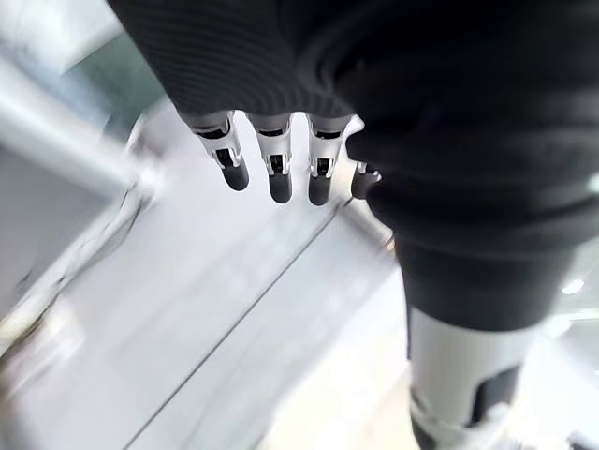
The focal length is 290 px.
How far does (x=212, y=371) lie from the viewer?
64.8 centimetres

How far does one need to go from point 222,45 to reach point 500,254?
71 millimetres

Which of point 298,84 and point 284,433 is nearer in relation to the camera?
point 298,84

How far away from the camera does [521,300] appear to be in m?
0.068

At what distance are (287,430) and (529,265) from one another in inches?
25.89

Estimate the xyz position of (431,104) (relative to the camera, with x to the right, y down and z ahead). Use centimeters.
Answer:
(2.2, -2.4, 5.0)

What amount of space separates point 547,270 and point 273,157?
11.9 centimetres

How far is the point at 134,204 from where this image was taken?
2.428 feet

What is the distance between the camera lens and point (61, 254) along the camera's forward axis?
70.6 centimetres

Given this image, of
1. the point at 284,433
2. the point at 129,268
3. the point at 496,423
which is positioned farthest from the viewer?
the point at 129,268

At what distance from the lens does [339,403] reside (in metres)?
0.594

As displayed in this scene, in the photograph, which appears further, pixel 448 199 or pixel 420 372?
pixel 420 372

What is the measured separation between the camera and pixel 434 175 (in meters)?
0.059

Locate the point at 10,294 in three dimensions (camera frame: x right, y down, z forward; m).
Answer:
(-0.704, 0.119, 0.692)

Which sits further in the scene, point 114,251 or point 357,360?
point 114,251

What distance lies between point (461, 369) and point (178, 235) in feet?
2.517

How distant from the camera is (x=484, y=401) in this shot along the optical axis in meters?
0.089

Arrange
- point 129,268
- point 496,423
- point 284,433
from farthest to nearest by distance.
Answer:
point 129,268, point 284,433, point 496,423

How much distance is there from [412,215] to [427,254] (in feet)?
0.038

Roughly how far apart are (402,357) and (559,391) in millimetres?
273

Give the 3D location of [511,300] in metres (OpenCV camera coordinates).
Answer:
(0.048, 0.013, 0.068)

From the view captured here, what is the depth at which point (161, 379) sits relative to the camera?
658mm

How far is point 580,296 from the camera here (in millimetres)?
552
